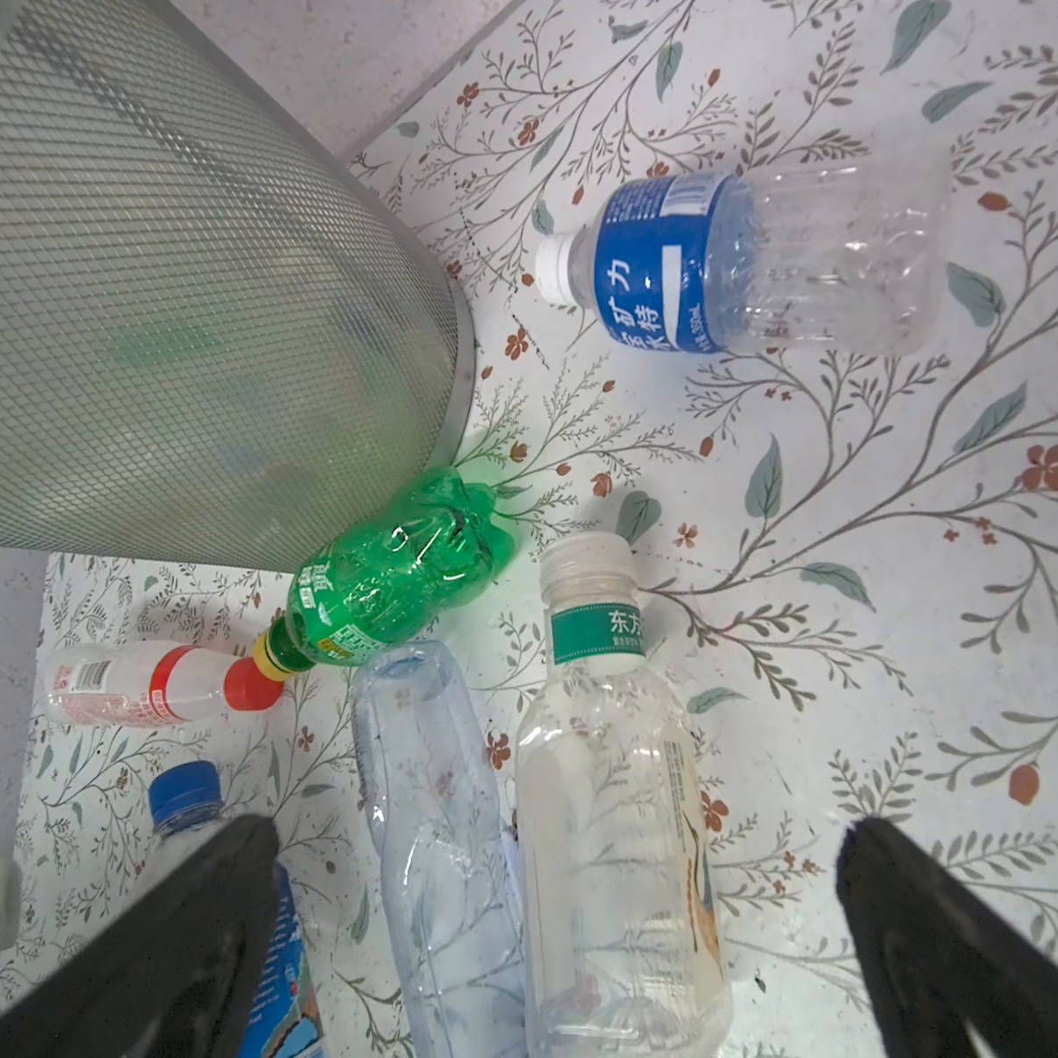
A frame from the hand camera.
Q: Seen by the camera, which item is not farther left, the green bottle at pixel (425, 556) or the red cap at pixel (249, 689)?
A: the green bottle
Q: If the red cap at pixel (249, 689) slid sideways at a constant speed, which way, right or left, would get it out of the photo sooner?
A: left
